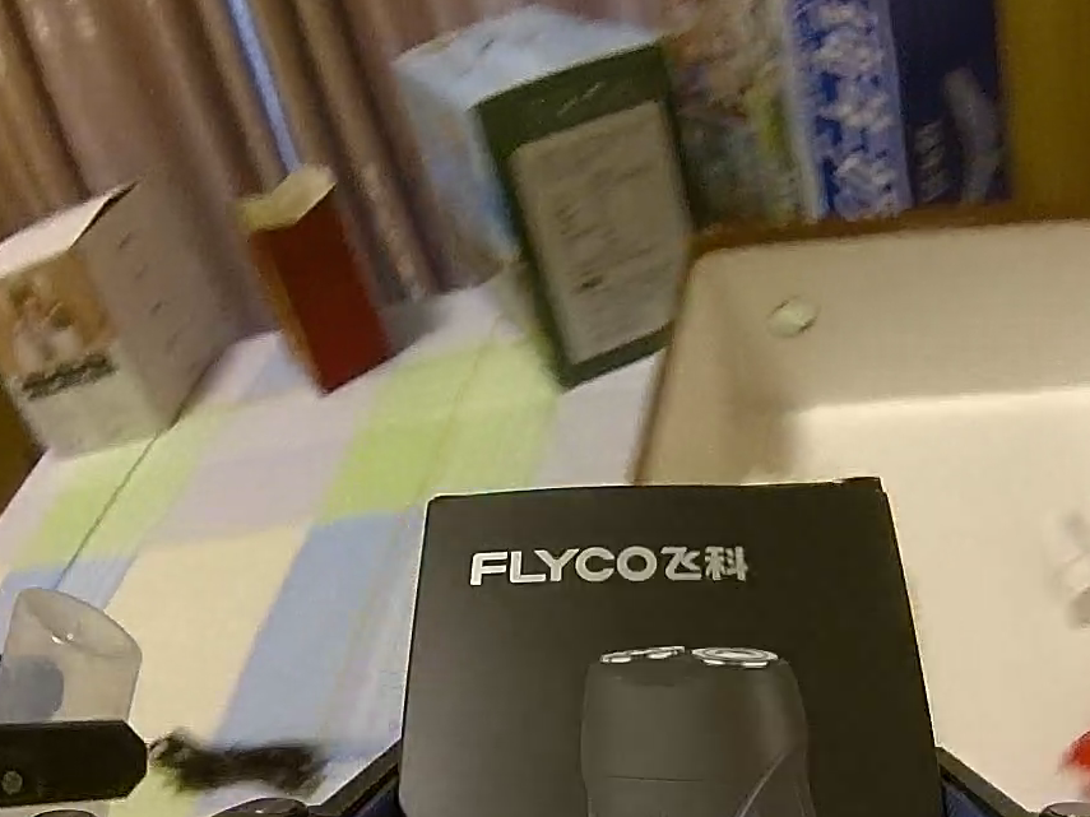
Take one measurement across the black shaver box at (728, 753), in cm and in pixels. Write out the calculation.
Real size: about 6.7 cm
Edges: (404, 741), (936, 761)
Size in the image = sqrt((936 - 404)^2 + (761 - 741)^2) = 532 px
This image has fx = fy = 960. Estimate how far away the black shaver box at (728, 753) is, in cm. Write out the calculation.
Distance = focal length * real size / size in the image = 960 * 6.7 / 532 = 12.1 cm
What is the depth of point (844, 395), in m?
0.525
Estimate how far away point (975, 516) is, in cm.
44.8
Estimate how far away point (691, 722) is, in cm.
11.4
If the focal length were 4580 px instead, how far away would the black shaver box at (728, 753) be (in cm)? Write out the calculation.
Distance = focal length * real size / size in the image = 4580 * 6.7 / 532 = 57.7 cm
